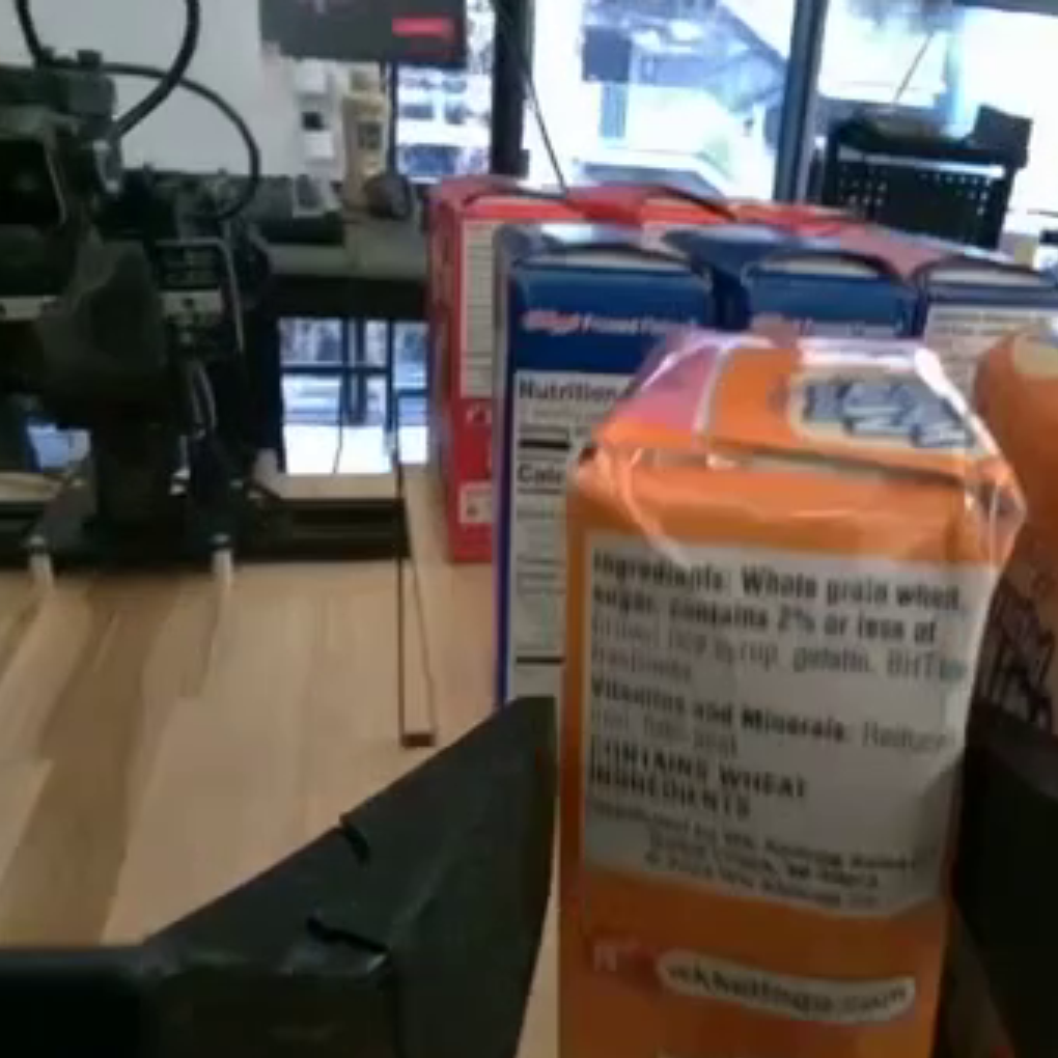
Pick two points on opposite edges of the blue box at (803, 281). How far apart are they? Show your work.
Actual size ≈ 4.4 cm
Opposite edges: (711, 275), (913, 289)
Size in pixels = √((913 - 711)² + (289 - 275)²) = 202 px
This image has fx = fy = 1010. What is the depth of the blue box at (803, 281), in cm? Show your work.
Distance = focal length × actual size / size in pixels = 1010 × 4.4 / 202 = 22.0 cm
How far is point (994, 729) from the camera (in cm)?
9.4
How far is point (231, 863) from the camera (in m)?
0.418
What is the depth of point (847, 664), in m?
0.086
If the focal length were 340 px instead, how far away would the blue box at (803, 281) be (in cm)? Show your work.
Distance = focal length × actual size / size in pixels = 340 × 4.4 / 202 = 7.4 cm
